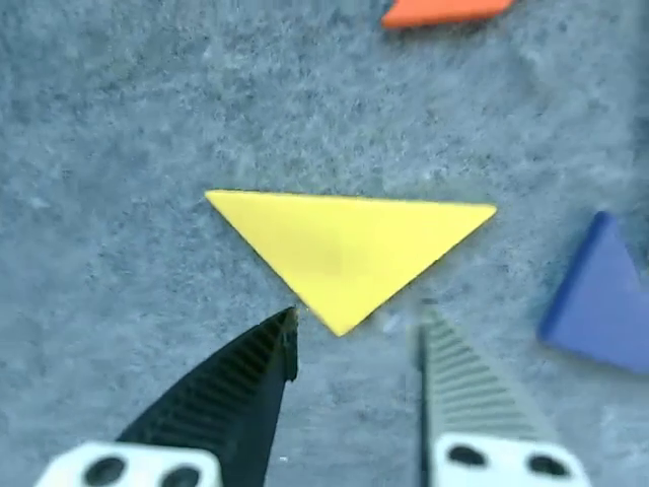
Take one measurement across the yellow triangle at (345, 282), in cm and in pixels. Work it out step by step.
Physical span ≈ 5.1 cm
Edge pixels: (343, 334), (351, 196)
Span in the image = sqrt((351 - 343)^2 + (334 - 196)^2) = 138 px
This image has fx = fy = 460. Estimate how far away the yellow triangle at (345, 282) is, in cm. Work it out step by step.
Distance = focal length * physical span / span in the image = 460 * 5.1 / 138 = 17.0 cm
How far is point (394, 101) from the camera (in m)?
0.15
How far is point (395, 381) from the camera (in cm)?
17.3
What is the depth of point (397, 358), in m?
0.17
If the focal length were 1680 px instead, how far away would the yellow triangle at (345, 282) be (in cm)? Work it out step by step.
Distance = focal length * physical span / span in the image = 1680 * 5.1 / 138 = 62.1 cm
